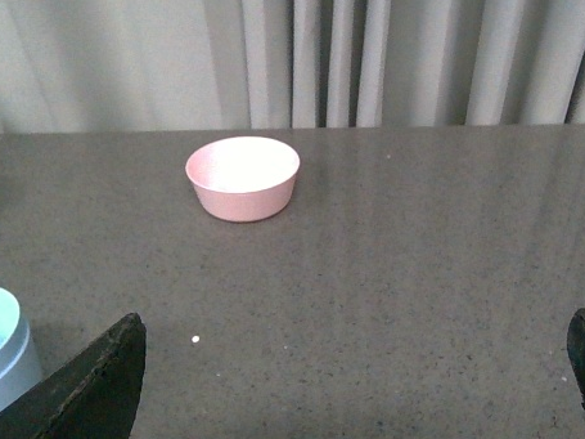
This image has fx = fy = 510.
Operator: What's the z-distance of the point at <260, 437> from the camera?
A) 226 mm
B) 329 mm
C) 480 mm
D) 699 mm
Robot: B
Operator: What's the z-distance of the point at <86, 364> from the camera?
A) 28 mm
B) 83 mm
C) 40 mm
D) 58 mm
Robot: B
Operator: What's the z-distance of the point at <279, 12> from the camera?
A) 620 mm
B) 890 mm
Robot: A
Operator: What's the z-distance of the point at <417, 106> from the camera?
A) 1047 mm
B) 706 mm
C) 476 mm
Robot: B
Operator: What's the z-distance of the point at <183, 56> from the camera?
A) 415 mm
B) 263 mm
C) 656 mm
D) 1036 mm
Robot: C
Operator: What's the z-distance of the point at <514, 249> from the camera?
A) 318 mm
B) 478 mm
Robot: B
